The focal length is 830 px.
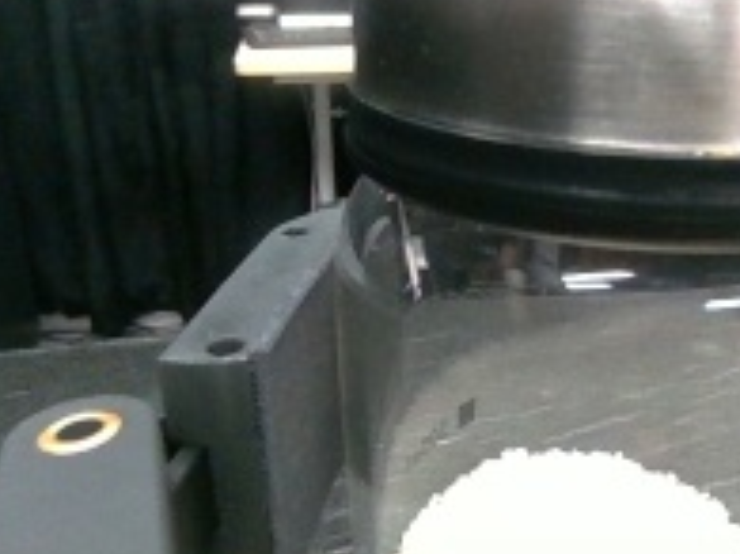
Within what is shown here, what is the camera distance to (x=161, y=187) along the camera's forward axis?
7.081ft

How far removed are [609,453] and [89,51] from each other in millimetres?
2128

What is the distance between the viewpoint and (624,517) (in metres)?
0.066

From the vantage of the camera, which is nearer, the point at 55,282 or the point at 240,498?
the point at 240,498

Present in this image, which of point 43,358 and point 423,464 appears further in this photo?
point 43,358

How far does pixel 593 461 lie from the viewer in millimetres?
64

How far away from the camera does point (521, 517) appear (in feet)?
0.226

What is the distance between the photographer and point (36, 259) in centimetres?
216.4

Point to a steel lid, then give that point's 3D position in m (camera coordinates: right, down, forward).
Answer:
(662,51), at (0.019, -0.015, 0.051)

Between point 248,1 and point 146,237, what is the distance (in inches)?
25.52

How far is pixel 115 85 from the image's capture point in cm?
205.4

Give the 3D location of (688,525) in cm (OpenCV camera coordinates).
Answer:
(2.6, 2.0, 6.5)

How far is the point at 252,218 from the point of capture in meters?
2.221

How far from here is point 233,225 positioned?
7.280 ft

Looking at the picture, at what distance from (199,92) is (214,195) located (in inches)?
10.23

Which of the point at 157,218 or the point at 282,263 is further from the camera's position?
the point at 157,218

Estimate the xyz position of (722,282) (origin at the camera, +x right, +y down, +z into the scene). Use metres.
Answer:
(0.026, 0.001, 0.057)
